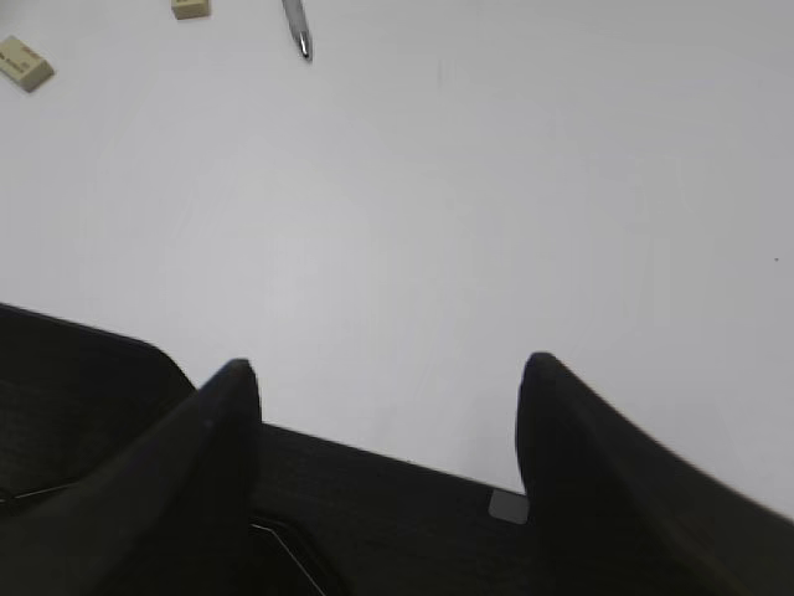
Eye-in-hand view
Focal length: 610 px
The lateral move that lines the hand up with the yellow eraser at (22, 65) is 0.218 meters to the left.
In the camera picture, the vertical way to aim at the yellow eraser at (22, 65) is up.
Taken left-right from the claw, the pen is located 0.051 meters to the left.
Seen from the hand camera, aiming at the pen calls for a shift up.
In the gripper's forward direction, the gap from the tips to the pen measures 0.319 meters.
